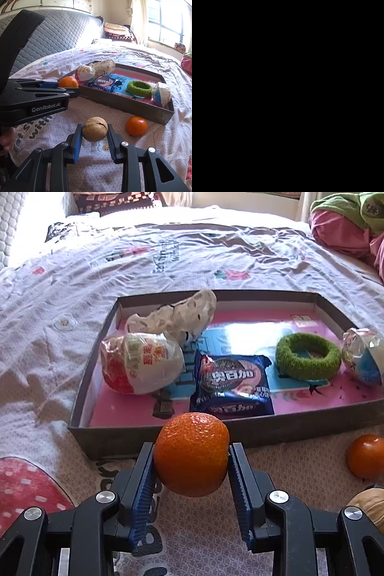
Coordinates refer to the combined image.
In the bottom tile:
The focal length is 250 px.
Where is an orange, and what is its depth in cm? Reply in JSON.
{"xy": [191, 454], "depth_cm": 10.1}
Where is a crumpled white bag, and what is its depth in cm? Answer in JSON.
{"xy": [179, 312], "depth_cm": 23.6}
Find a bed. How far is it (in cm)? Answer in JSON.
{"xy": [38, 334], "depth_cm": 27.4}
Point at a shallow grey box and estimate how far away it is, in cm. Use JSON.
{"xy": [279, 432], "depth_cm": 17.5}
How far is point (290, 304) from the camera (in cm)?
34.3
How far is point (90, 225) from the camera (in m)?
0.811
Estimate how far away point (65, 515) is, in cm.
7.2
